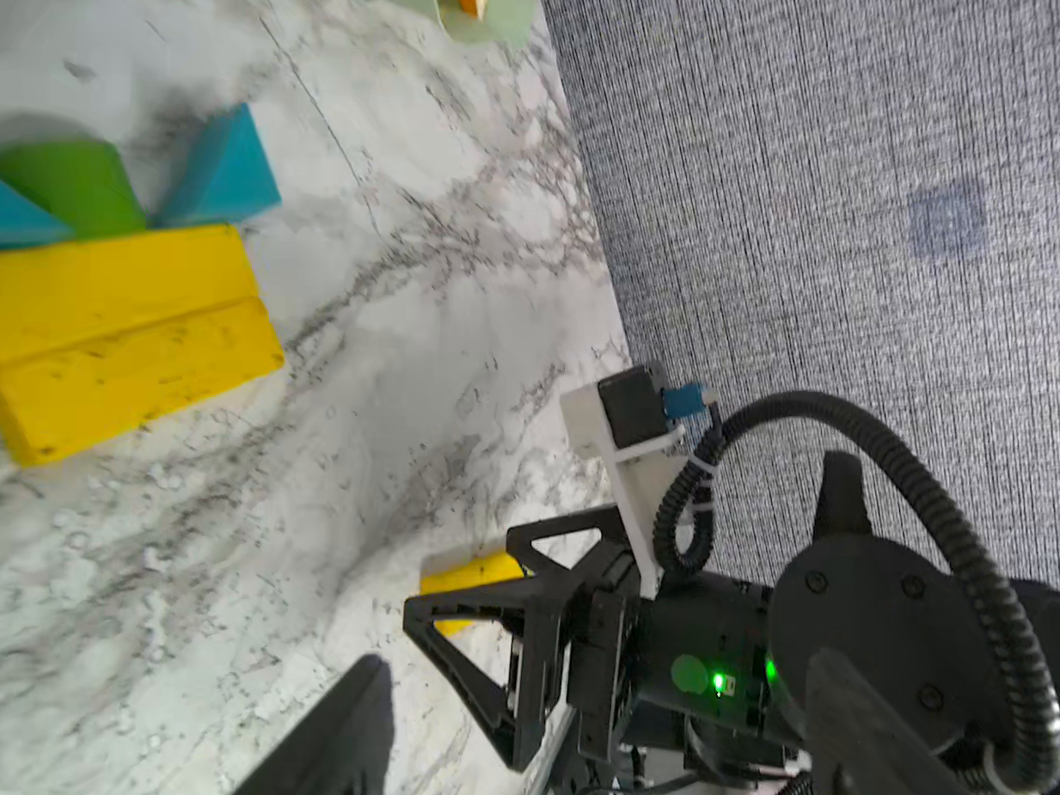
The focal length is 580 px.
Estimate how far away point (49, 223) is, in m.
0.17
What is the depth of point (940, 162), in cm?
53.2
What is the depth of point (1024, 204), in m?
0.52
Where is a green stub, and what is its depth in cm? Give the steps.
Pixel: (70, 174)
Endpoints: (64, 141), (71, 227)
Size in the image = √((71 − 64)² + (227 − 141)²) = 86 px
Actual size ≈ 2.6 cm
Depth = focal length × actual size / size in the image = 580 × 2.6 / 86 = 17.5 cm
